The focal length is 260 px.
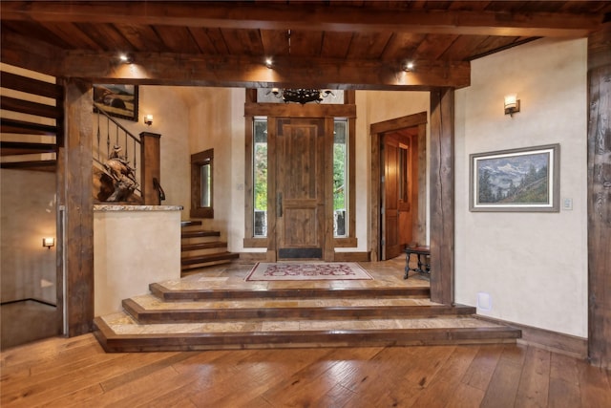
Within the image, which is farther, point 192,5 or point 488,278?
point 488,278

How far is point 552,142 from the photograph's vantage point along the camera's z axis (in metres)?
2.38

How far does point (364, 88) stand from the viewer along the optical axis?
2.93 m

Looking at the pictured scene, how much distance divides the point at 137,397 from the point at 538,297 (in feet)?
11.2

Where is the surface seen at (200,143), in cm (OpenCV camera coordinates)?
(-222, -128, 560)

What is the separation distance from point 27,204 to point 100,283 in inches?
88.0

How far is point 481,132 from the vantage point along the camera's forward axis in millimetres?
2750

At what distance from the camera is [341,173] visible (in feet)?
15.6

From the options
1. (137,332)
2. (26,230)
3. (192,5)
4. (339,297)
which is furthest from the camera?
(26,230)

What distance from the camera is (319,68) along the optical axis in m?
2.76

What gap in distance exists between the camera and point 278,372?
2.06 m

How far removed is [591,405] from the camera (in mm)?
1734

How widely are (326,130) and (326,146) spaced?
0.29 metres

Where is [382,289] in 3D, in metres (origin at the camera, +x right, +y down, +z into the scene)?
(0.87, 0.98, 3.00)

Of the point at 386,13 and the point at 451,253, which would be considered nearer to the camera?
the point at 386,13

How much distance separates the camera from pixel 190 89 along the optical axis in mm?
5590

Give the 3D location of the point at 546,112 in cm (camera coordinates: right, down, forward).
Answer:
(221, -84, 241)

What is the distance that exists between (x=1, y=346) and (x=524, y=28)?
5561 mm

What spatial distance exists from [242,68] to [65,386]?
304 cm

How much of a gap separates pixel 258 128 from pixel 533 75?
379cm

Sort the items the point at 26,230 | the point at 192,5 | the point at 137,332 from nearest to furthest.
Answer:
1. the point at 192,5
2. the point at 137,332
3. the point at 26,230

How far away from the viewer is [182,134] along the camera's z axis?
5859 millimetres
